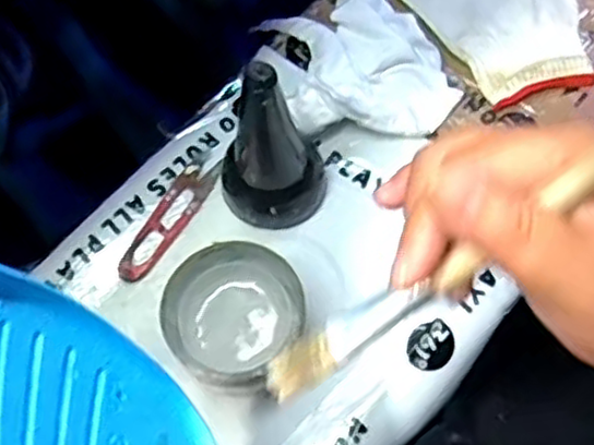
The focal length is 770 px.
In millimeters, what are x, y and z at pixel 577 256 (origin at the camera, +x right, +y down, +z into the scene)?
(81, 10, 217)

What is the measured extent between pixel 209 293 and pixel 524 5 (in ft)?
1.068

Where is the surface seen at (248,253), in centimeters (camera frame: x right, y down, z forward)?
(-2.9, 1.8, 45.7)

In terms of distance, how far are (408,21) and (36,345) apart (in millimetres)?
382

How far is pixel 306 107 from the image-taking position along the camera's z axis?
0.520 metres

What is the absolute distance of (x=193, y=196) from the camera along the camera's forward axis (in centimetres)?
52.1

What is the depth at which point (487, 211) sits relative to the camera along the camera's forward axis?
8.42 inches

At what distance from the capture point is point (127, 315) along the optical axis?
50.0 centimetres

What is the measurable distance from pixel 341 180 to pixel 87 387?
11.58 inches

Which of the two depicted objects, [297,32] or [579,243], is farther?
[297,32]

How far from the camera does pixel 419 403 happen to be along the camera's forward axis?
46.4 cm

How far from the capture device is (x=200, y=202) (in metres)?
0.520

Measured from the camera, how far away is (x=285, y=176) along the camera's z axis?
0.477m

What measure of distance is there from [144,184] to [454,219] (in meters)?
0.344

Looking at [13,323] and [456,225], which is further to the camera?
[13,323]

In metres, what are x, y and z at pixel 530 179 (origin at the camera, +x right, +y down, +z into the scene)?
(0.070, -0.013, 0.227)

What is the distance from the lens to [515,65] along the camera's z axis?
55.0 centimetres

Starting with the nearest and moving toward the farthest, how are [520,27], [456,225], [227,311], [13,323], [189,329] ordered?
[456,225] < [13,323] < [189,329] < [227,311] < [520,27]

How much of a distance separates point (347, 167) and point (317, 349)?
0.946ft

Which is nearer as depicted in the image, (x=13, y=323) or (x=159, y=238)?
(x=13, y=323)

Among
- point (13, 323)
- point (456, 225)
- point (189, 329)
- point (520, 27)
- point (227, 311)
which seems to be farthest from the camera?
point (520, 27)

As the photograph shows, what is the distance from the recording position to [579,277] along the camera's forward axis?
21.7cm
